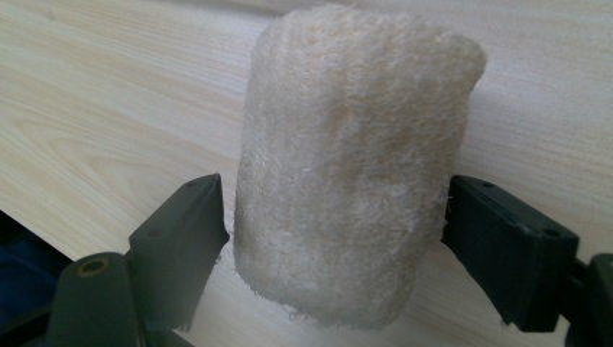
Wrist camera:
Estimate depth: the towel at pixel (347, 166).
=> approximately 0.068 meters
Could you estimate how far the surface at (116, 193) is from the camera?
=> approximately 0.192 meters
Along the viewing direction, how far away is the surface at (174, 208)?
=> approximately 0.079 meters
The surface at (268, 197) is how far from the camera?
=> approximately 0.074 meters
